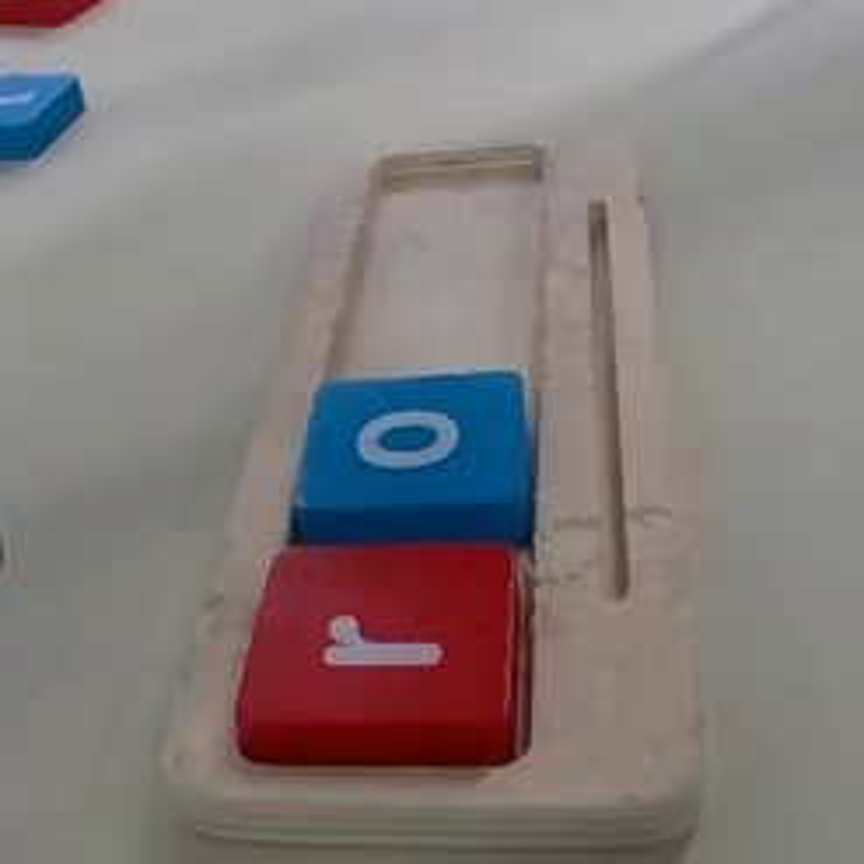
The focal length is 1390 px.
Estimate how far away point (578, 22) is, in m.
0.34
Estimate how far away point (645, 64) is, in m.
0.31
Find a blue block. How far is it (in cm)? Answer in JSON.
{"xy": [407, 456], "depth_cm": 18.2}
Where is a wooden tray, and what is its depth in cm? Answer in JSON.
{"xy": [477, 257], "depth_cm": 24.0}
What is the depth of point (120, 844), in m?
0.15
